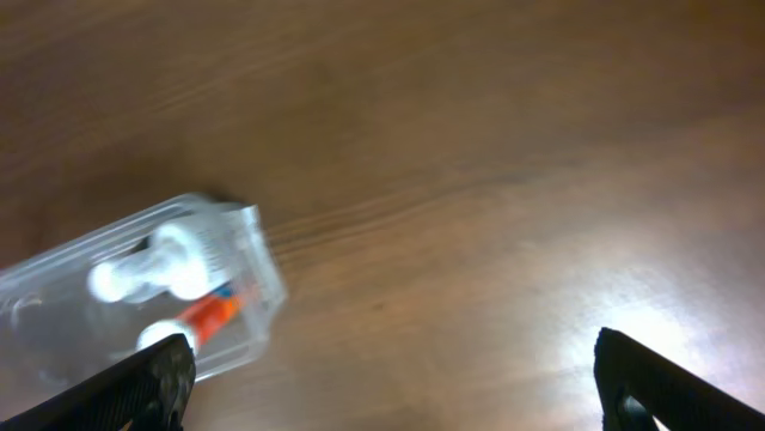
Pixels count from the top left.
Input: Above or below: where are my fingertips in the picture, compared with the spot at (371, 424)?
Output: above
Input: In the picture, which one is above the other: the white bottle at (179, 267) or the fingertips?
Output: the white bottle at (179, 267)
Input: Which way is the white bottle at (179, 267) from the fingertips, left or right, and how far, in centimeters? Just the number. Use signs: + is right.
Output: -14.1
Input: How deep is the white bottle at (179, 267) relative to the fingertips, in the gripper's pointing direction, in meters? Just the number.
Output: 0.159
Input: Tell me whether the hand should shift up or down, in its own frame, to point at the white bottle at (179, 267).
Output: down
